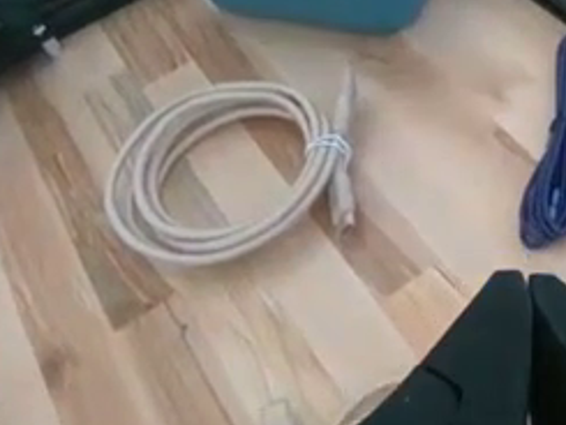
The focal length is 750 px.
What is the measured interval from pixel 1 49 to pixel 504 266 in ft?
1.420

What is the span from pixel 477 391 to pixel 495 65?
0.465 meters

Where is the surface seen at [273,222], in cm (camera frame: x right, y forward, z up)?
(-0.3, 45.9, -0.6)

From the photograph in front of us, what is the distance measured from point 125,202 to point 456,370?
47.0cm

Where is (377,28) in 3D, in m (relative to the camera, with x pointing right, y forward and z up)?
(0.069, 0.535, 0.133)

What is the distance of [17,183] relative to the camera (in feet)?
1.872

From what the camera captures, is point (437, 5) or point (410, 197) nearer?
point (410, 197)

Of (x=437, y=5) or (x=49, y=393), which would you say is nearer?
(x=49, y=393)

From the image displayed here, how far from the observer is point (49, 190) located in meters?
0.556

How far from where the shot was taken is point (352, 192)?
0.459 meters

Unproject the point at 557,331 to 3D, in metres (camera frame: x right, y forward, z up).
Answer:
(0.031, 0.081, -0.014)

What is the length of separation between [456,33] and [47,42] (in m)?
0.323

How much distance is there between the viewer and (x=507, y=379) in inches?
2.74

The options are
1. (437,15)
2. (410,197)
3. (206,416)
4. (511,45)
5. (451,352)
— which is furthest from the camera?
(437,15)

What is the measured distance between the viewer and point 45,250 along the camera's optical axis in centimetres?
52.4

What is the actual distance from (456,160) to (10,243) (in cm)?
29.4

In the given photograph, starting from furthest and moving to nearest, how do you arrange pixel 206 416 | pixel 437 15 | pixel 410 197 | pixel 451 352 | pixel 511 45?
pixel 437 15
pixel 511 45
pixel 410 197
pixel 206 416
pixel 451 352

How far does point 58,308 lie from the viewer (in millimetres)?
494

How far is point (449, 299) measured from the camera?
411 millimetres

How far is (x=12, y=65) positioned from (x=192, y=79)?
161mm

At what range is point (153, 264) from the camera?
491mm

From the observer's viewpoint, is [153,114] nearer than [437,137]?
No

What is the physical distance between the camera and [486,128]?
471 mm
